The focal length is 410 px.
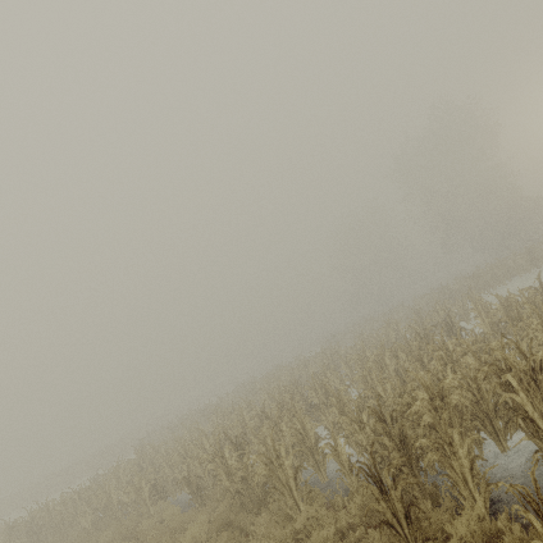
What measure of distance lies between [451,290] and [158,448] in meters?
23.0

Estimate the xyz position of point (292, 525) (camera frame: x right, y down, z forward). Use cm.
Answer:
(44, 473, 742)

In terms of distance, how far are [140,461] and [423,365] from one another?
14.4 metres

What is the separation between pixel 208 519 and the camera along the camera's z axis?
34.0 feet

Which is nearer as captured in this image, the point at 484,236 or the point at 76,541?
the point at 76,541

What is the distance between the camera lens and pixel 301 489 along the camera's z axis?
8934 mm

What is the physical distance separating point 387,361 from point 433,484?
620 centimetres

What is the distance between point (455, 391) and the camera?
263 inches

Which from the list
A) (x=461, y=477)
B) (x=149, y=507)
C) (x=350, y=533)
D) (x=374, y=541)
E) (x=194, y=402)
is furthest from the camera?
(x=194, y=402)

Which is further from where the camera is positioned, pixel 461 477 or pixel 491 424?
pixel 491 424

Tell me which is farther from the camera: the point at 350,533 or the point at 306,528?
the point at 306,528

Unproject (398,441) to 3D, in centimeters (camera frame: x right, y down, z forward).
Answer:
(213, 280, 643)

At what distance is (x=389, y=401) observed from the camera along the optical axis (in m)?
8.35

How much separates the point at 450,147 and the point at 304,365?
31565 mm

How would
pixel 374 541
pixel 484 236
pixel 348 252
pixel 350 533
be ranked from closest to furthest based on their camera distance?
1. pixel 374 541
2. pixel 350 533
3. pixel 484 236
4. pixel 348 252

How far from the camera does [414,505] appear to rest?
4765 mm

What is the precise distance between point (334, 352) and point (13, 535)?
16046 millimetres

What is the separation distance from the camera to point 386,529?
5889mm
